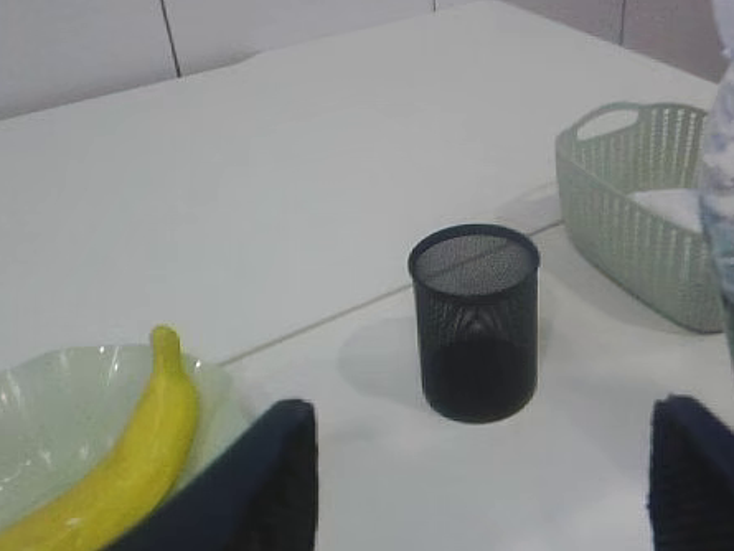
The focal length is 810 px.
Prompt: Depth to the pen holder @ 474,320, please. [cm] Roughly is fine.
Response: approx. 49 cm

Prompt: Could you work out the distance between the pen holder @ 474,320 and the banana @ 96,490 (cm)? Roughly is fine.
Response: approx. 23 cm

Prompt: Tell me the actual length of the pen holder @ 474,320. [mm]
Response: approx. 130 mm

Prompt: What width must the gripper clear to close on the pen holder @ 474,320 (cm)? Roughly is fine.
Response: approx. 8 cm

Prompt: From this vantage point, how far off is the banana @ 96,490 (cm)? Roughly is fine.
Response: approx. 45 cm

